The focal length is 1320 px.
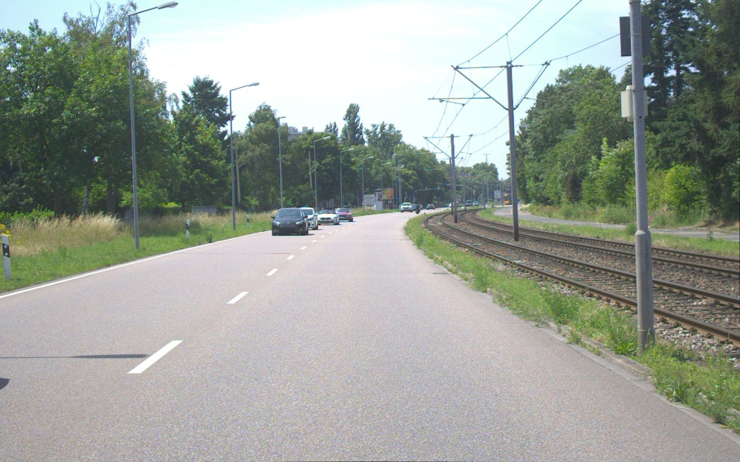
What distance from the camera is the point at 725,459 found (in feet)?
26.1

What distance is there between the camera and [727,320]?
1732 centimetres

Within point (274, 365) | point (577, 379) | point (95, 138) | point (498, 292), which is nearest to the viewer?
point (577, 379)

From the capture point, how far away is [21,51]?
216 feet

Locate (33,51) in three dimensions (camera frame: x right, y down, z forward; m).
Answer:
(-16.94, -8.79, 66.93)

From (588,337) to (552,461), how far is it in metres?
6.90

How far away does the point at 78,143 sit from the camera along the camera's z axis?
220ft

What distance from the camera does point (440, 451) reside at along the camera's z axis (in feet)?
27.0

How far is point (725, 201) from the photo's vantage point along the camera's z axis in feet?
219

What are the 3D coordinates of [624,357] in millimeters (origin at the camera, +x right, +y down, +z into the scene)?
(2557, 1297, 13152)

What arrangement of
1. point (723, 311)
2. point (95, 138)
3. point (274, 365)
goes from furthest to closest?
point (95, 138) → point (723, 311) → point (274, 365)

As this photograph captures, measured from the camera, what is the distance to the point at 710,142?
6355 centimetres

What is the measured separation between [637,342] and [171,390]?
16.4 feet

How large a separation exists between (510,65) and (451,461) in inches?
1869

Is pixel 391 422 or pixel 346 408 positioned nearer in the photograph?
pixel 391 422

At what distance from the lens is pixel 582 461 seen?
7.93 metres

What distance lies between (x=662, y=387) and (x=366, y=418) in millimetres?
2987

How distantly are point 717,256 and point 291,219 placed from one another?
3920 cm

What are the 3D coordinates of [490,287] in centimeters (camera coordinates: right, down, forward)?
(227, 113, 2442)

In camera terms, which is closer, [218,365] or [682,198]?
[218,365]

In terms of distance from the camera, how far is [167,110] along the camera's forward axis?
66737mm

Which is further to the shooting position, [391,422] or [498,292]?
[498,292]

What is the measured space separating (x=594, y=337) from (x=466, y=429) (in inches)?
242
